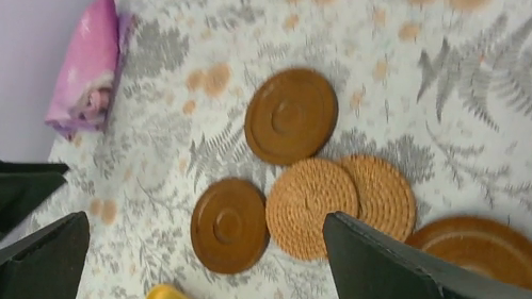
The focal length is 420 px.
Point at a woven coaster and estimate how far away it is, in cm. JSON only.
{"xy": [386, 195], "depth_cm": 36.6}
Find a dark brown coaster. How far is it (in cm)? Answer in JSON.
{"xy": [229, 233], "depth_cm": 47.1}
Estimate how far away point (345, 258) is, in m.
0.128
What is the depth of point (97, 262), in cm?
63.5
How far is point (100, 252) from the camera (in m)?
0.634
